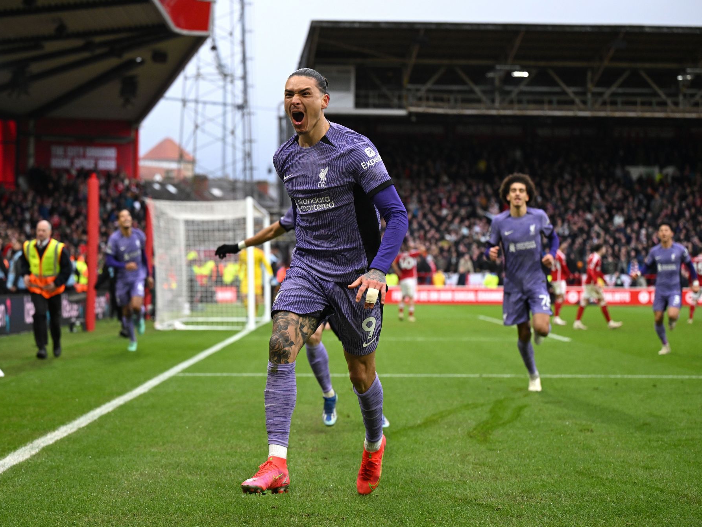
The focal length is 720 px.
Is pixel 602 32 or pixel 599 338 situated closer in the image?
pixel 599 338

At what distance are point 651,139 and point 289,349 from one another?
148ft

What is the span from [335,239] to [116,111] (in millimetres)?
37381

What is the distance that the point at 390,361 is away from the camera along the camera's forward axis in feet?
36.0

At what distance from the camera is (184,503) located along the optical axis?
381 centimetres

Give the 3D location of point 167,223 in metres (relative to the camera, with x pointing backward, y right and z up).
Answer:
(-17.39, -4.46, 0.98)

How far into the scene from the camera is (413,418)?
640cm

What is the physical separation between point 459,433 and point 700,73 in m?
38.8

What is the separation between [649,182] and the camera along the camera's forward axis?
40.5 metres

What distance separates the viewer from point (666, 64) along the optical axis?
126 ft

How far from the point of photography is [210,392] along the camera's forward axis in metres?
7.80

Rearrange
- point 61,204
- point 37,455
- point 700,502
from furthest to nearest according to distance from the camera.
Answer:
1. point 61,204
2. point 37,455
3. point 700,502

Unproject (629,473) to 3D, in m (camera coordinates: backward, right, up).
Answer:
(-4.47, 1.74, -1.31)

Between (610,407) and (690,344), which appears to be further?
(690,344)

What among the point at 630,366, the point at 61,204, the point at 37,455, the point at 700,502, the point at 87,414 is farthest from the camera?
the point at 61,204

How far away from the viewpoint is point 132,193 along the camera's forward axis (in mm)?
35345

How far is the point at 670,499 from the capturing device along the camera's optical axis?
12.9 feet

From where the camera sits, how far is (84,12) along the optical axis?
23523mm

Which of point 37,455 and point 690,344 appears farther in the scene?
point 690,344

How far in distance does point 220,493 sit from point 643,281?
31.3 metres

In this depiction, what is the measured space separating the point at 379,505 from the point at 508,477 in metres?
0.99

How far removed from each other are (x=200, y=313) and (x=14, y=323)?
5.21 meters

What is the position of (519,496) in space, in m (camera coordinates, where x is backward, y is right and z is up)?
(-3.98, 0.94, -1.30)
